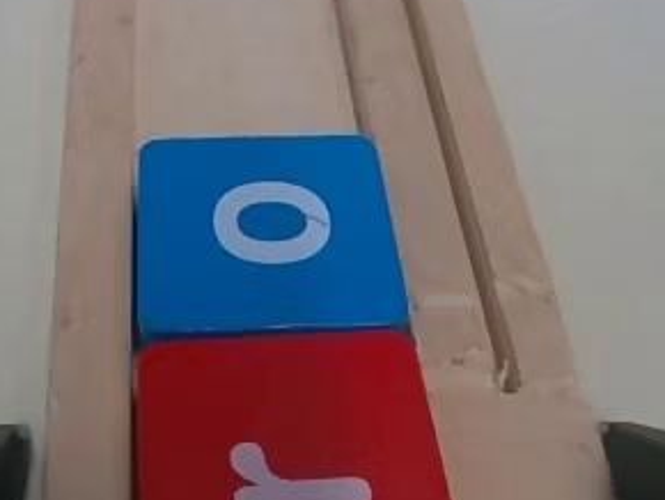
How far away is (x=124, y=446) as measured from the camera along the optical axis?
9.3 centimetres

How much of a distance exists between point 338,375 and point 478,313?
0.079ft

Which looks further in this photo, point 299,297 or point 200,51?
point 200,51

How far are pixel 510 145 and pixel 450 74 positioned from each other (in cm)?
1.4

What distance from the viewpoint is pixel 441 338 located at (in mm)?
107

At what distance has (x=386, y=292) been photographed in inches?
3.98

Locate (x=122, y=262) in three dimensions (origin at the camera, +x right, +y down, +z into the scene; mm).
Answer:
(-26, 2, 111)

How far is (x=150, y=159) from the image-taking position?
0.376 feet

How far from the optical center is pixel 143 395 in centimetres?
9.4

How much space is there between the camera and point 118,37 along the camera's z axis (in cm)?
13.9

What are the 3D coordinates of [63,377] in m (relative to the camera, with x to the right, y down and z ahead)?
(-0.030, 0.014, 0.099)

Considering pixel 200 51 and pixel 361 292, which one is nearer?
pixel 361 292

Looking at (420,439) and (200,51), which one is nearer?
(420,439)

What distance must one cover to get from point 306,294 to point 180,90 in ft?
0.153

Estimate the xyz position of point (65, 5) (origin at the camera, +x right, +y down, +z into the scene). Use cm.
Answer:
(-4.5, -4.1, 15.5)

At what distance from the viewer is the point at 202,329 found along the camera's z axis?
100 millimetres

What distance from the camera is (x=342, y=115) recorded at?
0.133m

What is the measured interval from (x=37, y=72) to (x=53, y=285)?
0.161 feet

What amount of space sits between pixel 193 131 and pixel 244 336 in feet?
0.129

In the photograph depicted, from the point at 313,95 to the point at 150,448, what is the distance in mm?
65

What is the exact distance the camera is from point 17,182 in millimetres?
127
